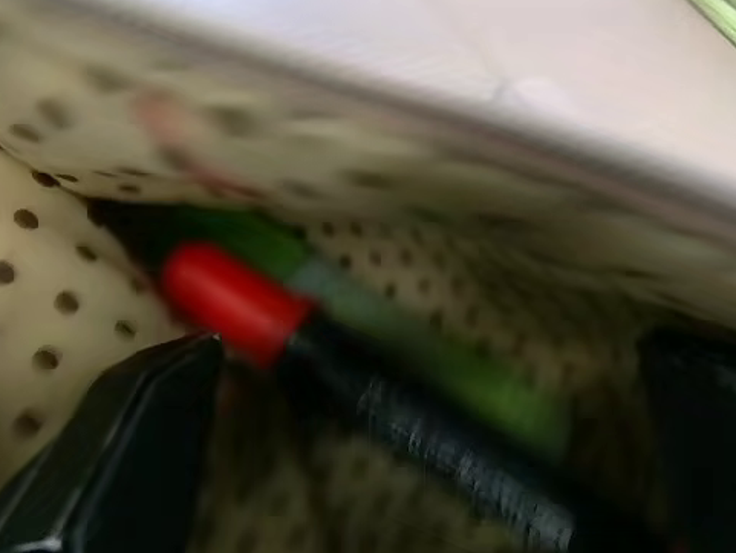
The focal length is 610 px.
Distance of the point at 485,464 from the lens in cm? -> Approx. 9.9 centimeters
Find a red cap. Give the pixel, then the depth in cm. -> 237,302, 10.7 centimeters
The point at 9,346 to the point at 369,348, how far in cm? -> Approx. 5.7 centimeters
